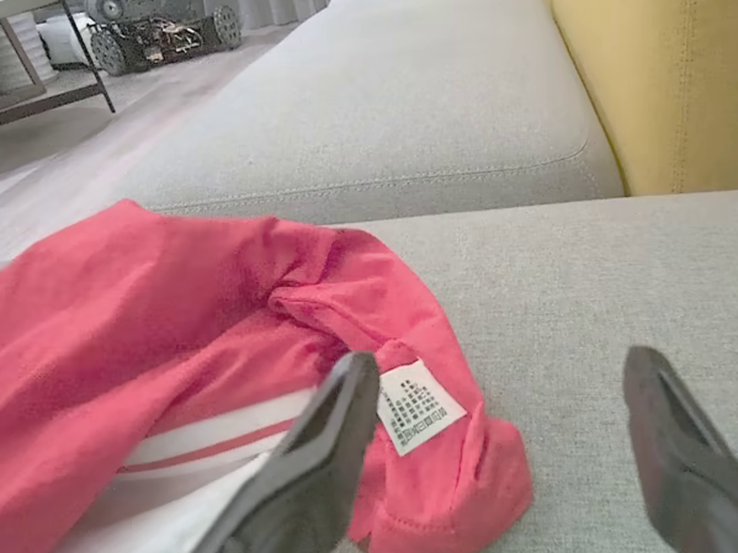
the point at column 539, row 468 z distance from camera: 0.212 m.
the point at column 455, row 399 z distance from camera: 0.205 m.
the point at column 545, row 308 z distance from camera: 0.291 m.
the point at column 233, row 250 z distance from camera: 0.250 m.
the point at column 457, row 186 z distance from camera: 0.592 m.
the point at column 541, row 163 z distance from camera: 0.583 m.
